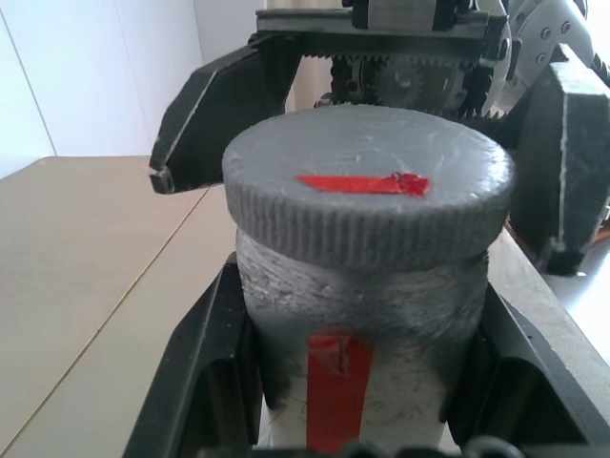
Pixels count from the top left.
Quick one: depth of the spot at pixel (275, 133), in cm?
6.5 cm, roughly.
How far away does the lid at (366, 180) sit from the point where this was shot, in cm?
It's roughly 5.4 cm from the lens.
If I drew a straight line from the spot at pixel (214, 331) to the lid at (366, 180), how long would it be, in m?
0.035 m
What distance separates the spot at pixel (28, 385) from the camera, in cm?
I'd say 26.9 cm.
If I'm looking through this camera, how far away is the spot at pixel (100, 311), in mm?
Somewhere near 338 mm.
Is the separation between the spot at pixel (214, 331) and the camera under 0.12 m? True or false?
True
